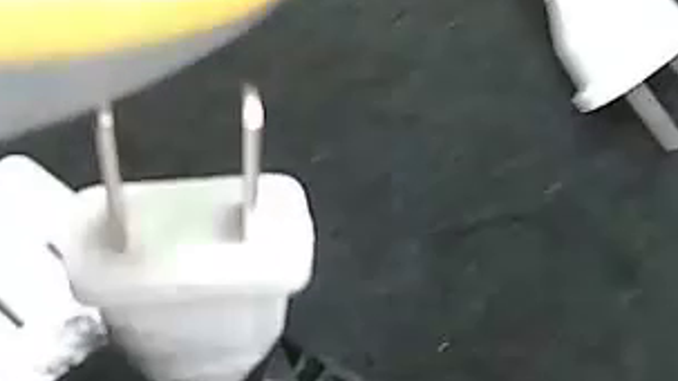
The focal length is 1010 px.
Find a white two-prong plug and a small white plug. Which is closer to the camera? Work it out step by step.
White two-prong plug: pixel (191, 265), depth ≈ 10.8 cm
Small white plug: pixel (620, 25), depth ≈ 18.8 cm
Depths: 10.8 < 18.8
Answer: white two-prong plug
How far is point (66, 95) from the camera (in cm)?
6.1
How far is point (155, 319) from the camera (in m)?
0.111
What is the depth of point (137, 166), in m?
0.177
